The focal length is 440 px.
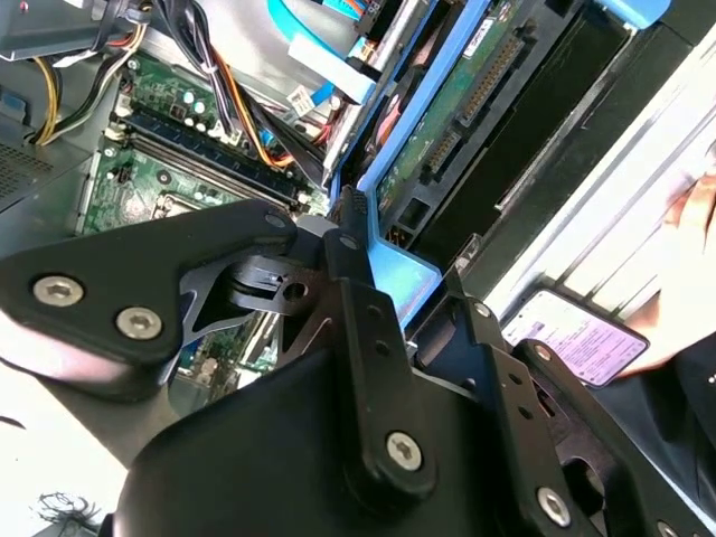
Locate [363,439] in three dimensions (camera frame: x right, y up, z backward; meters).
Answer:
(0.001, -0.024, -0.062)

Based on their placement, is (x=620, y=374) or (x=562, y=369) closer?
(x=562, y=369)

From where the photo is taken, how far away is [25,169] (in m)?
0.305

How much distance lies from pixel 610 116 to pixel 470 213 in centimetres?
9.6

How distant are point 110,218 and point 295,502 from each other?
0.389 meters

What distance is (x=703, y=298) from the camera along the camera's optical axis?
0.420 meters

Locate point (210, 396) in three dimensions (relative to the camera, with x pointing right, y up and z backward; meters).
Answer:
(-0.139, -0.125, -0.421)

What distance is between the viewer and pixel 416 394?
2.93 inches

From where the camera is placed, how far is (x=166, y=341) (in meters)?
0.066

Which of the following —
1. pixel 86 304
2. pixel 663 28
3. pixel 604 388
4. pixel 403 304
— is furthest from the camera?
pixel 604 388

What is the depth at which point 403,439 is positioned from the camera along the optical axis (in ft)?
0.214

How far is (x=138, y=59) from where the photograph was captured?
0.316m

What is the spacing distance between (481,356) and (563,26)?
0.090m

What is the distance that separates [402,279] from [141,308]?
80 mm

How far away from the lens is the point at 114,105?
32.4 cm

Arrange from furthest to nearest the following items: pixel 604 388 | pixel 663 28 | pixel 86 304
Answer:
1. pixel 604 388
2. pixel 663 28
3. pixel 86 304

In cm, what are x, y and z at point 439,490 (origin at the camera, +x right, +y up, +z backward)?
(1.3, -3.5, -6.8)

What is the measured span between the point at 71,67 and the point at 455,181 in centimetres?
33.1

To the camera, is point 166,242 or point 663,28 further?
point 663,28

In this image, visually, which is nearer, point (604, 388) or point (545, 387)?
point (545, 387)

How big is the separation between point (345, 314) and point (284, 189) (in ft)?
0.926

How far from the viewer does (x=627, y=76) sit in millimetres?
177

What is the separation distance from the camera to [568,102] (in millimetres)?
126
